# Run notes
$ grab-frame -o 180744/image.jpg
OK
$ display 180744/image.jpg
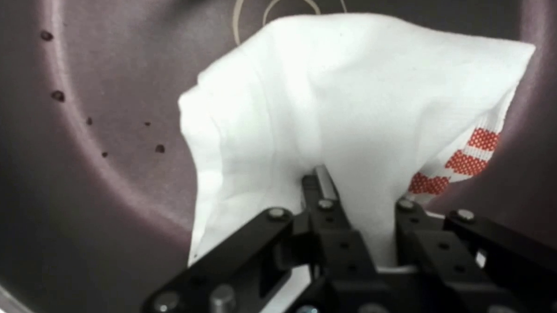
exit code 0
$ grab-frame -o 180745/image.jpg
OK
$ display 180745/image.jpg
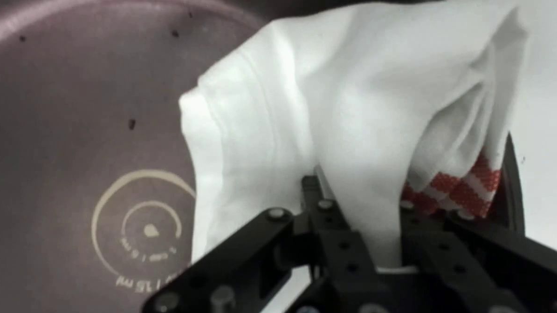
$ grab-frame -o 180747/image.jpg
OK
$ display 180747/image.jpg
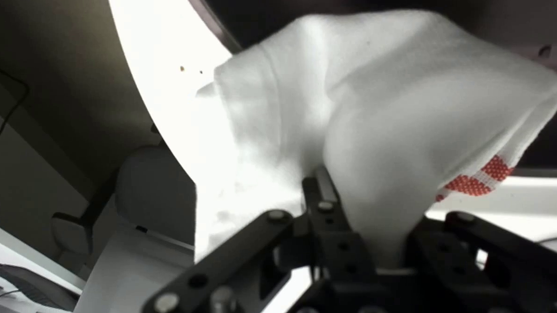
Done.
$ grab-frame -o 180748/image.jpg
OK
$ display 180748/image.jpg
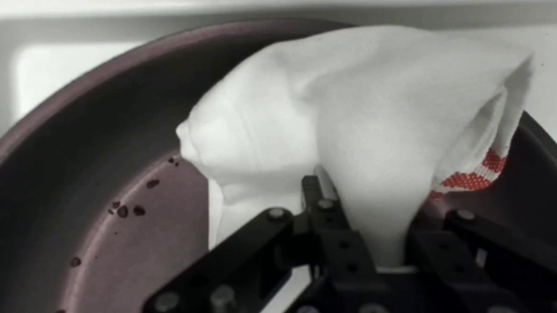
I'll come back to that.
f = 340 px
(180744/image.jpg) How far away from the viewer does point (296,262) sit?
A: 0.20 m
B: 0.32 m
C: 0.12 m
C
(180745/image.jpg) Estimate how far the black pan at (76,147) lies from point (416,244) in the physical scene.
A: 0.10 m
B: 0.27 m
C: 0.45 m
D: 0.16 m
D
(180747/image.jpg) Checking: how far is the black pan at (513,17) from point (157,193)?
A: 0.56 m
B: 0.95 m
B
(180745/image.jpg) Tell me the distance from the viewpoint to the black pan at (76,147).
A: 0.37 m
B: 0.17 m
B
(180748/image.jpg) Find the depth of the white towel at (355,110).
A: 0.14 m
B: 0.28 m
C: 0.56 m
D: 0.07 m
A
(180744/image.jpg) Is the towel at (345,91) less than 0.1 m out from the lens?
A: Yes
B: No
B
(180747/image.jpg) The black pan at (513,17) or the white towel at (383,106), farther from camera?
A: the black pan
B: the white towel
A
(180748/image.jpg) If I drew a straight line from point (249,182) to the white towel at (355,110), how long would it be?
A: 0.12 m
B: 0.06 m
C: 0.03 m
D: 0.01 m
B
